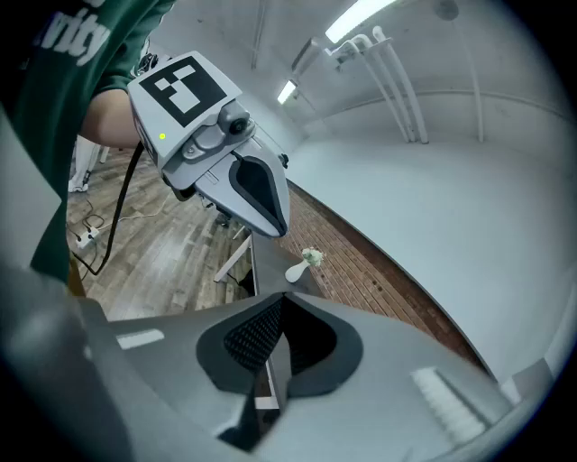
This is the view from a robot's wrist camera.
### what is distance of the vase at pixel 302,264 to the camera
Report lengths in metres.
Its depth is about 0.99 meters.

### Quick sanity check: point 377,124 more than 1 meter out from the camera? (yes/no)
Yes.

### Roughly how far is the vase at pixel 302,264 from point 271,280 in the actual scene? Report lengths in metres.
About 0.27 meters.

### How far is point 312,279 from where the picture was taken? Report lengths in metres.
1.38 meters from the camera.

### does point 271,280 exceed 1 meter in distance from the camera
(yes/no)
No.

### Using depth, how far is point 179,226 from point 299,174? Report lengths in metres.
Roughly 2.61 meters.

